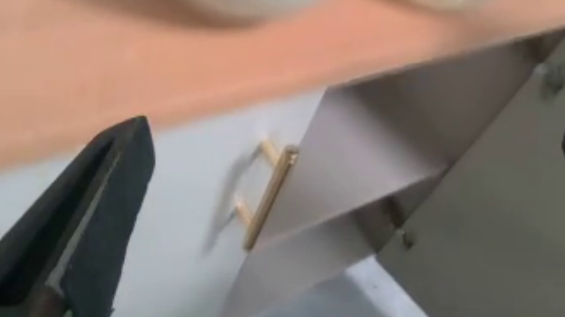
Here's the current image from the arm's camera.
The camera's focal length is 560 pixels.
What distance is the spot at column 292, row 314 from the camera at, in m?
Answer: 1.041 meters or so.
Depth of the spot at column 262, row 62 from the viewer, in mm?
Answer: 277 millimeters, roughly.
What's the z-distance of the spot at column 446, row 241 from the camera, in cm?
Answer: About 88.7 centimeters.
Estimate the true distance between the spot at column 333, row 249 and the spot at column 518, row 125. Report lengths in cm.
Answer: approx 35.2 centimeters
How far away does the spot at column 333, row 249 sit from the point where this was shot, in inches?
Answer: The camera is 35.7 inches from the spot at column 333, row 249.
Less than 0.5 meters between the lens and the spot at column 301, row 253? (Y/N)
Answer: N.
